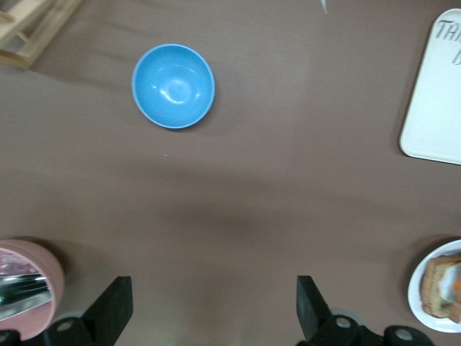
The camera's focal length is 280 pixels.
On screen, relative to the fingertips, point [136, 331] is lower.
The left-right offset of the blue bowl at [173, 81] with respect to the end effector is 0.094 m left.
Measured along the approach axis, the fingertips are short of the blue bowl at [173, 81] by 0.345 m.
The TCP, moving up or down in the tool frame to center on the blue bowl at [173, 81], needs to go 0.200 m up.
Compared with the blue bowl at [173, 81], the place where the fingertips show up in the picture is lower.
